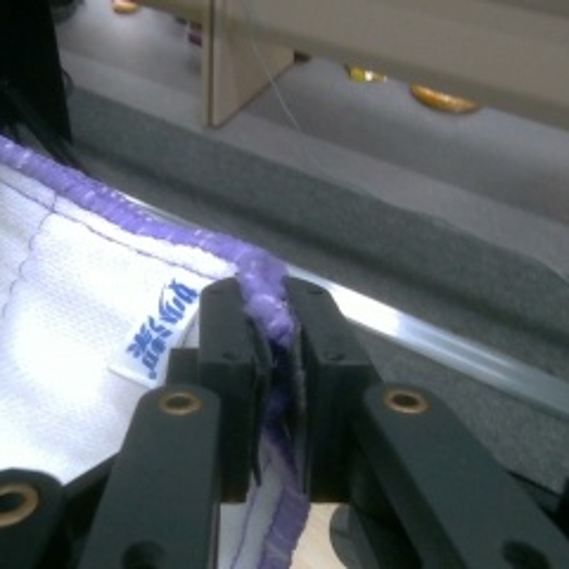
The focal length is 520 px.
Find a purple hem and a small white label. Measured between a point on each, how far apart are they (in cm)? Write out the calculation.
Purple hem: at (259, 266), depth ≈ 10.0 cm
Small white label: at (155, 335), depth ≈ 9.9 cm
Offset in the image plane ≈ 2.4 cm
Depth offset = 10.0 - 9.9 = 0.1 cm
Straight-line distance = √(offset in the image plane² + depth offset²) = √(2.4² + 0.1²) = 2.4 cm
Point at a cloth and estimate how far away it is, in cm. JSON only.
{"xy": [5, 361], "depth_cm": 10.7}
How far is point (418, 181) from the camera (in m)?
1.576
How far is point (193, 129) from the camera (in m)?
1.719
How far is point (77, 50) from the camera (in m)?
2.056
